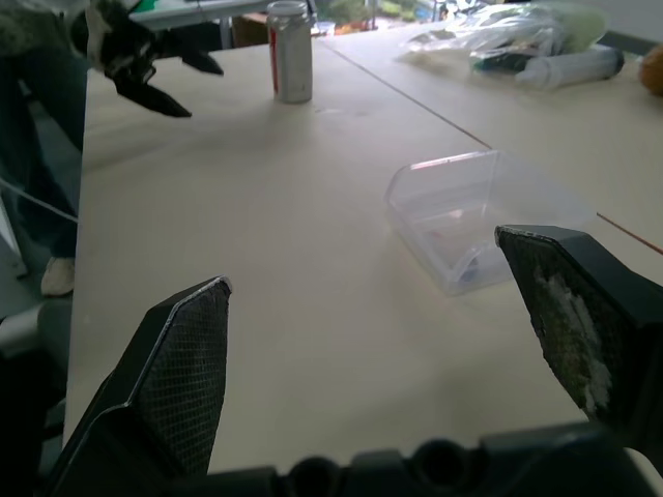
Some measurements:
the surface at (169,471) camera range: 2.5 in.
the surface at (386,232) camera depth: 12.4 in.
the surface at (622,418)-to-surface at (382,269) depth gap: 8.6 in.
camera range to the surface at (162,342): 2.7 in.
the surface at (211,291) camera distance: 3.7 in.
